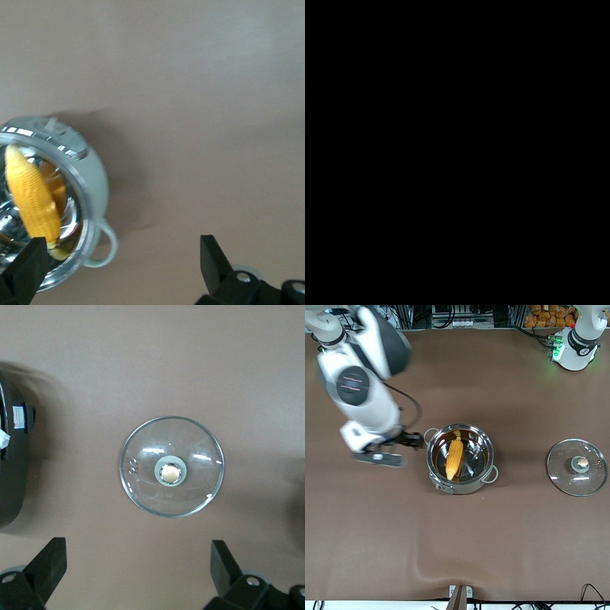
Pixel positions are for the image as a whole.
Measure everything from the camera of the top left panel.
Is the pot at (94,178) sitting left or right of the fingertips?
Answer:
Left, judging by the image.
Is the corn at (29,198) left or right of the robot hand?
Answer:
Left, that's it.
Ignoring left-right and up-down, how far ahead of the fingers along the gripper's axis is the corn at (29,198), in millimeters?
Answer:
169 mm forward.
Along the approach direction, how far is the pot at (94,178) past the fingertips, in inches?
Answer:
7.9 in from the fingertips.
